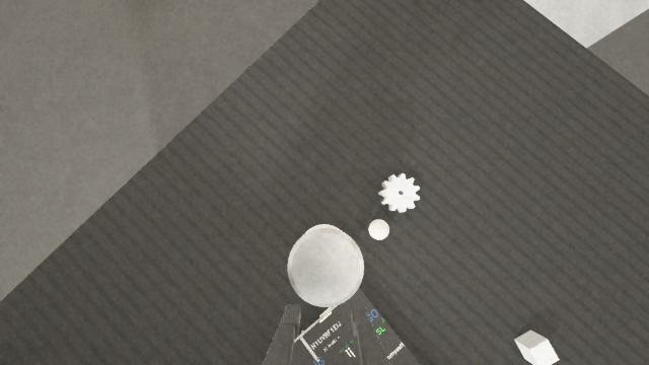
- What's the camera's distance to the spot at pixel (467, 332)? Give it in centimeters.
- Around 32.0 centimeters.
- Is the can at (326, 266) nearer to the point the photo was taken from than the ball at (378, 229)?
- yes
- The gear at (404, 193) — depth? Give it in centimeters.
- The depth is 32.8 centimeters.
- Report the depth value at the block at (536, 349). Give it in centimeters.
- Roughly 29.4 centimeters from the viewpoint.
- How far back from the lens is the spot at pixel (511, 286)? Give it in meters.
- Its depth is about 0.328 meters.
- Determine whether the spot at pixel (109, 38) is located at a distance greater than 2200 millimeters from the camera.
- no
